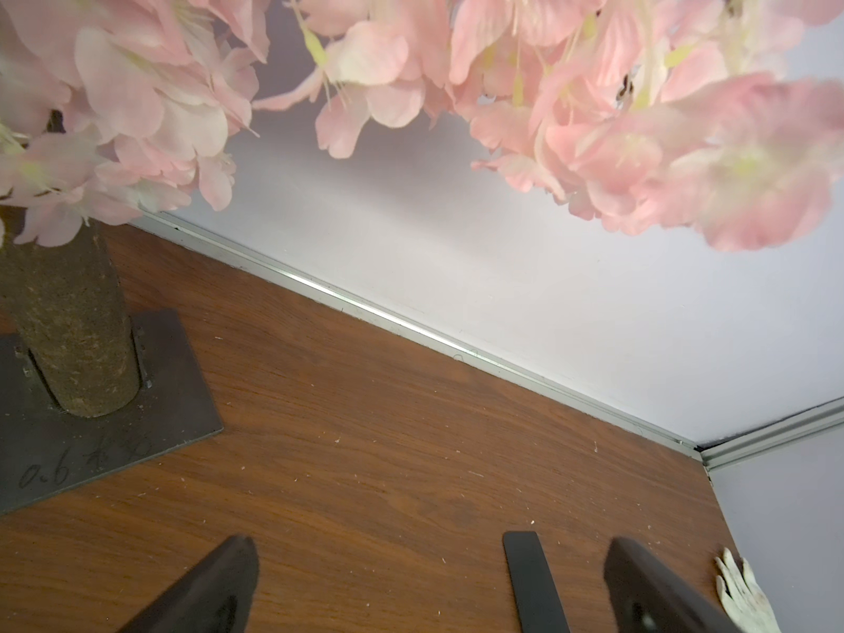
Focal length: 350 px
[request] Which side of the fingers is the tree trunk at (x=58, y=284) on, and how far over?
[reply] Looks like 7.6 in left.
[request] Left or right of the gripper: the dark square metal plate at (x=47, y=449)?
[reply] Left.
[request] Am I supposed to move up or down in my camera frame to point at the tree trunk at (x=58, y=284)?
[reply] Up, in its own frame.
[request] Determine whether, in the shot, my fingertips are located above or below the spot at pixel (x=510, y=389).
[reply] The fingertips appear below the spot at pixel (x=510, y=389) in the shot.
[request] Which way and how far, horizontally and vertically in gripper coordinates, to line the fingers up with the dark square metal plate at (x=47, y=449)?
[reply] Go 11.4 in left and 4.2 in down.
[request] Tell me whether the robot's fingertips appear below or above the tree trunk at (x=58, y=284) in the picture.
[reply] The robot's fingertips appear below the tree trunk at (x=58, y=284) in the picture.
